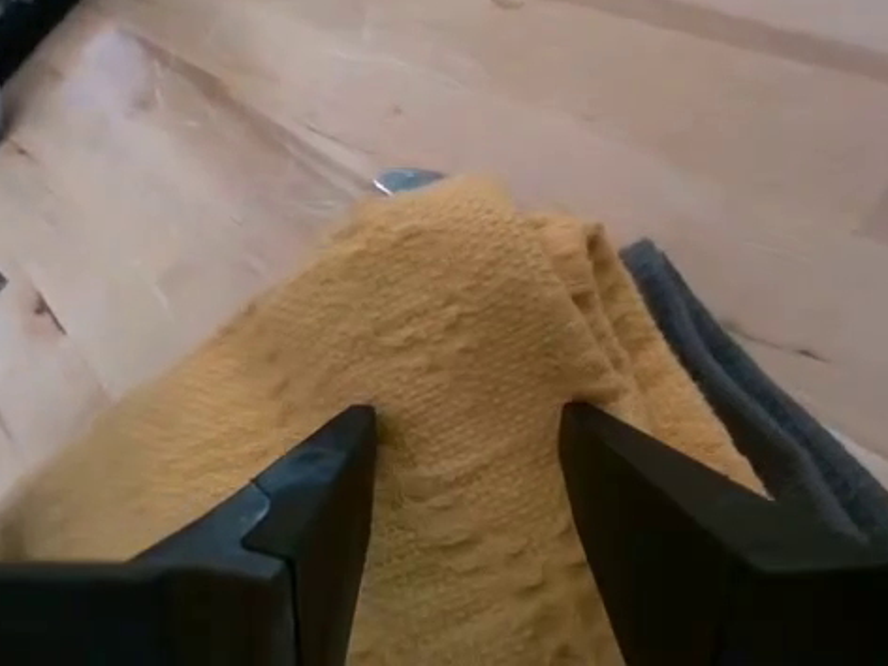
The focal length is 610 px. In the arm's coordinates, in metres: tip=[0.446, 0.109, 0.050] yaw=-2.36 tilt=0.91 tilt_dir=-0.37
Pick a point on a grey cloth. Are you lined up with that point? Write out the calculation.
Grey cloth: at (817, 480)
Where the gripper would land if lowered straight down: (494, 441)
Gap right in the picture: about 0.054 m
Gap up in the picture: about -0.003 m
Picture right, in the arm's axes = (cos(yaw), sin(yaw)) = (cos(-2.36), sin(-2.36)) = (-0.710, -0.704)
Picture up, in the arm's axes = (-sin(yaw), cos(yaw)) = (0.704, -0.710)
Move = gap right * picture right + gap up * picture up = 0.054 * (-0.710, -0.704) + (-0.003) * (0.704, -0.710) = (-0.040, -0.036) m
New position = tip + move = (0.446, 0.109) + (-0.040, -0.036) = (0.406, 0.073) m
Distance to move = sqrt((-0.040)^2 + (-0.036)^2) = 0.054 m
Lined up (within 0.02 m)? 0.054 >= 0.02, so no
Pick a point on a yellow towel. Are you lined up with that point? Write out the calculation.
Yellow towel: at (461, 318)
Where the gripper would land if lowered straight down: (494, 441)
Gap right in the picture: about -0.002 m
Gap up in the picture: about 0.022 m
Picture right, in the arm's axes = (cos(yaw), sin(yaw)) = (cos(-2.36), sin(-2.36)) = (-0.710, -0.704)
Picture up, in the arm's axes = (-sin(yaw), cos(yaw)) = (0.704, -0.710)
Move = gap right * picture right + gap up * picture up = -0.002 * (-0.710, -0.704) + 0.022 * (0.704, -0.710) = (0.017, -0.014) m
New position = tip + move = (0.446, 0.109) + (0.017, -0.014) = (0.463, 0.095) m
Distance to move = sqrt(0.017^2 + (-0.014)^2) = 0.022 m
Lined up (within 0.02 m)? 0.022 >= 0.02, so no
